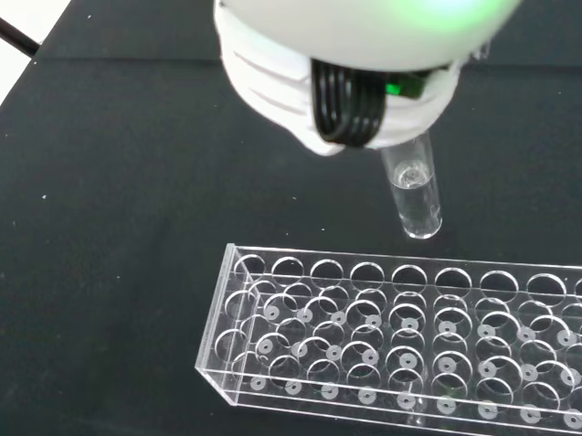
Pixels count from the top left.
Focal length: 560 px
<question>What's the length of the vector from the surface at x=17, y=326 to the rack at x=400, y=338?</question>
<answer>28.7 cm</answer>
<question>Estimate the distance between the camera and the rack at x=400, y=338.</question>
<answer>37.1 cm</answer>
<question>Which is nearer in depth, the surface at x=486, y=206 or the surface at x=57, y=208?</question>
<answer>The surface at x=486, y=206</answer>
<question>The surface at x=79, y=401 is how far from the camera?</question>
<answer>38.9 cm</answer>
<question>If I'm looking through this camera, how far away is the surface at x=17, y=326?</question>
<answer>43.0 cm</answer>
<question>The surface at x=5, y=417 or the surface at x=269, y=174: which one is farther away from the camera?</question>
<answer>The surface at x=269, y=174</answer>
<question>What's the range from the camera to the surface at x=548, y=190?</question>
<answer>41.7 cm</answer>
